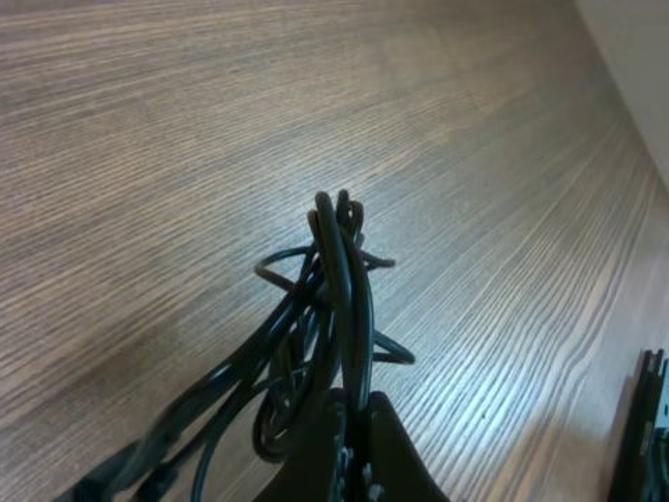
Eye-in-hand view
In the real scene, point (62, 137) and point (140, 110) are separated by 0.040 metres, point to point.
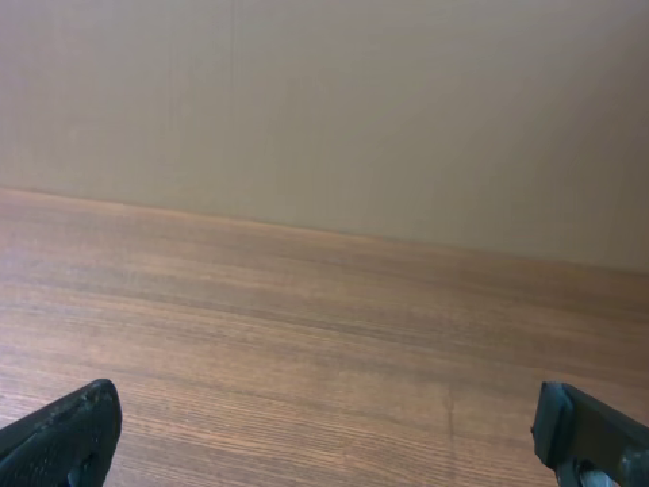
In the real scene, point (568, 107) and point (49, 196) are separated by 0.738 metres, point to point.
